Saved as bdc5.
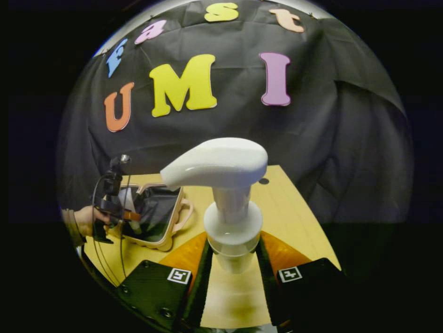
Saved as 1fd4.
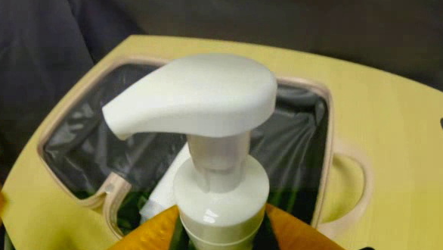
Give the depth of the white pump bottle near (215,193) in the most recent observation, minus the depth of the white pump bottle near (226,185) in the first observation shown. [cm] 3.1 centimetres.
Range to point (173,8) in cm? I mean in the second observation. 50.3 centimetres.
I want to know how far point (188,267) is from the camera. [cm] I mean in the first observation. 7.7 centimetres.
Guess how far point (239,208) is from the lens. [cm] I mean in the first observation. 8.5 centimetres.
